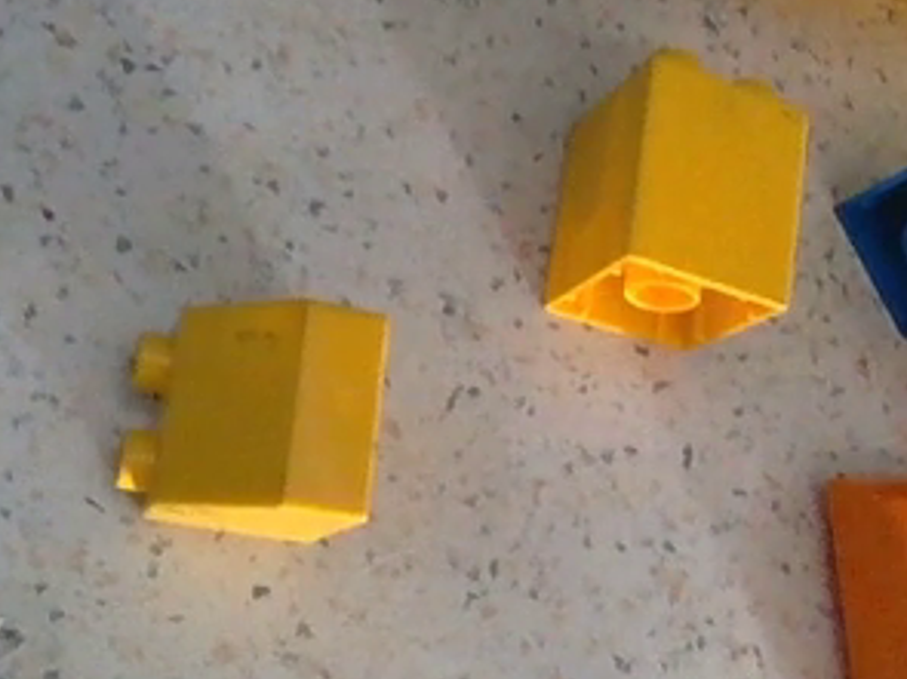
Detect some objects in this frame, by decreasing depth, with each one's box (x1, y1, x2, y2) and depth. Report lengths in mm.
- yellow toy block: [544, 49, 806, 347]; 198 mm
- yellow toy block: [117, 301, 387, 541]; 173 mm

